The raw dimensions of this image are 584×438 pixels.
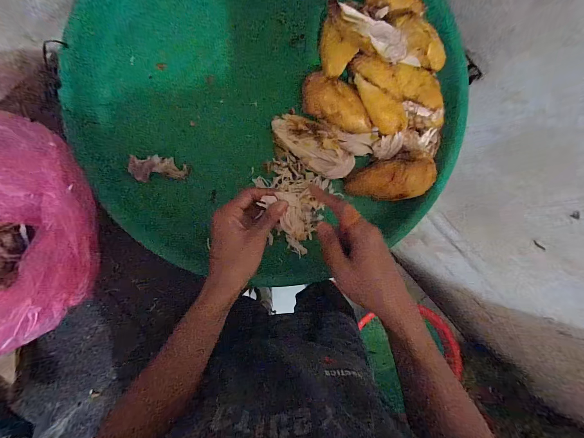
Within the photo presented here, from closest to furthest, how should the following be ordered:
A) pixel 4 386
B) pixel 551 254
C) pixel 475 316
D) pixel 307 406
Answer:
pixel 307 406 → pixel 4 386 → pixel 551 254 → pixel 475 316

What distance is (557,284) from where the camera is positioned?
66.1 centimetres

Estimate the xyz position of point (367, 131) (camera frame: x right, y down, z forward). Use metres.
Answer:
(0.114, -0.132, 0.394)

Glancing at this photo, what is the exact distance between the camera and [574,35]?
12.93 inches

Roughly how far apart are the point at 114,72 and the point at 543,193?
79.7 centimetres

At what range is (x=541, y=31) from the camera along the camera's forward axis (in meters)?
0.352

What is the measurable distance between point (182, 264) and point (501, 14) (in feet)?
1.903

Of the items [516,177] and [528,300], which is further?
[528,300]

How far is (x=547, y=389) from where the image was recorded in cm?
101.4

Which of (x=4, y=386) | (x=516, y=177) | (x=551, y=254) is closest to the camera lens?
(x=4, y=386)

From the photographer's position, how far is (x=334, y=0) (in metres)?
0.353

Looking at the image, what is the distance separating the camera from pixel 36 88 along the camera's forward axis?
0.439 meters

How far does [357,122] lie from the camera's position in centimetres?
38.7

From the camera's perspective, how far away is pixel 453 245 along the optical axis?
2.930ft

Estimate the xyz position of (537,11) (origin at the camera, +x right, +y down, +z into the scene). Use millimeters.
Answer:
(322, -273, 340)

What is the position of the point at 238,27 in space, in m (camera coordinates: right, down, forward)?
(-0.088, -0.317, 0.430)

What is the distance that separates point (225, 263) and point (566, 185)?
24.01 inches

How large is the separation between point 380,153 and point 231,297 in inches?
11.92

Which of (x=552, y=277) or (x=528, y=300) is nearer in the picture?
(x=552, y=277)

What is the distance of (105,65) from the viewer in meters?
0.383

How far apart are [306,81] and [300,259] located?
0.907 feet

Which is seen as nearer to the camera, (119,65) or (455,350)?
(119,65)

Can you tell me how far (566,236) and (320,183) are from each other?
0.550m
